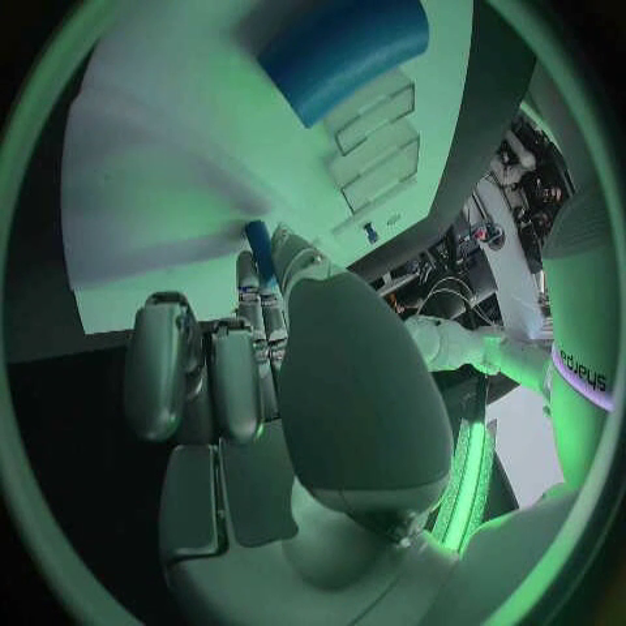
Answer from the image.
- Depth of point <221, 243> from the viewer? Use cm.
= 13.6
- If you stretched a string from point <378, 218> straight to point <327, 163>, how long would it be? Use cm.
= 12.1
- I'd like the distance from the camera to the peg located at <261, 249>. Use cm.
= 12.2
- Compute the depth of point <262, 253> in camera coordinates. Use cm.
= 12.3
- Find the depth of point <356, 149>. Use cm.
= 9.2
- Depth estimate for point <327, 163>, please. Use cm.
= 11.1
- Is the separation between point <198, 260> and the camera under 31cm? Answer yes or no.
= yes
